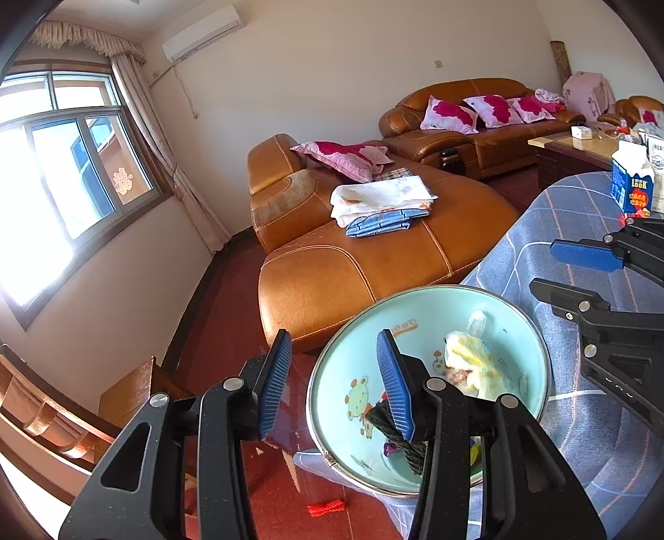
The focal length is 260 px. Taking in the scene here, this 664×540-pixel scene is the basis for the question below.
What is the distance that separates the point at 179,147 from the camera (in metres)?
2.015

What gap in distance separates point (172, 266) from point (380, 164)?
1.695 m

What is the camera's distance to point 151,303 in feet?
4.413

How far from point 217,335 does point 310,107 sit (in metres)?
2.130

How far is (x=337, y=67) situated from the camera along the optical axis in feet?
6.188

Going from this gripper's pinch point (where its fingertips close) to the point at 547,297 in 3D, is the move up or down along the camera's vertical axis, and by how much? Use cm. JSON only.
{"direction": "up", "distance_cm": 1.9}

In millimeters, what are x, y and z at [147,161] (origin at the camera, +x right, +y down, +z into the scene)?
(-1659, -998, 1686)

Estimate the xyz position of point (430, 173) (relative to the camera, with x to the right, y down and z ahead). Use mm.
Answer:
(491, -501, 1157)

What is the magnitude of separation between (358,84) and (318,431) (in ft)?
8.808

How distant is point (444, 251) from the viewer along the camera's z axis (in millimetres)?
728

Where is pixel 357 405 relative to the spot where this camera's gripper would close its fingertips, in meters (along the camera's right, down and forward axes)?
(0.032, 0.133, 0.165)

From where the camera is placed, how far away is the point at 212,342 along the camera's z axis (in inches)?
57.30

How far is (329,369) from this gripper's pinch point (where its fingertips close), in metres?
0.136

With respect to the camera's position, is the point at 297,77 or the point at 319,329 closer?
the point at 319,329

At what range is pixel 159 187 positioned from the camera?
182.4cm

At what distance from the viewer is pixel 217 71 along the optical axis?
1718 mm

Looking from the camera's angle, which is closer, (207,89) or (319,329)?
(319,329)

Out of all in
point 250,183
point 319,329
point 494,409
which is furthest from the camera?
point 250,183

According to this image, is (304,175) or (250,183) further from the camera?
(250,183)

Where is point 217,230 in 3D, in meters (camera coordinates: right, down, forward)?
(-1.146, -0.421, 2.358)

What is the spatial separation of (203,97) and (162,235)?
1428mm

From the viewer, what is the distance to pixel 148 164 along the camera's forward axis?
1.705 m

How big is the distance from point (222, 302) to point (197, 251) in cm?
66.6

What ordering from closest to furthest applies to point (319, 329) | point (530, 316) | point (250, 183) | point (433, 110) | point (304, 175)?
point (530, 316) < point (319, 329) < point (304, 175) < point (250, 183) < point (433, 110)

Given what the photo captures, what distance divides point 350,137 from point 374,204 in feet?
5.750

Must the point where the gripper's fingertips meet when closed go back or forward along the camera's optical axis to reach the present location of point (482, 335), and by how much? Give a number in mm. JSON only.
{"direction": "forward", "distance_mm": 126}

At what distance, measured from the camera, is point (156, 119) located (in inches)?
64.95
